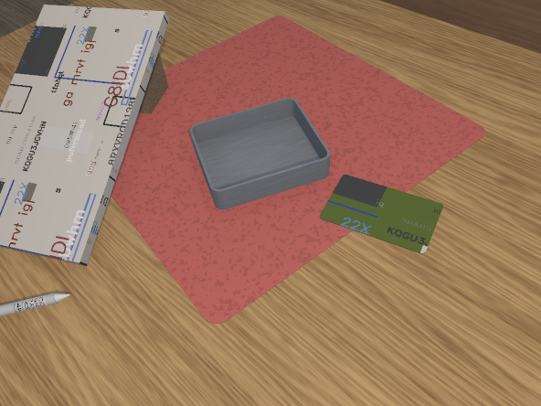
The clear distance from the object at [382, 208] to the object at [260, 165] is 11 mm.
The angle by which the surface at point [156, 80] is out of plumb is 0°.
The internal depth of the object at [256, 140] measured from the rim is 21 mm.
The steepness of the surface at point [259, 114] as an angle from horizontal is 90°.
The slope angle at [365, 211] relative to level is 0°.
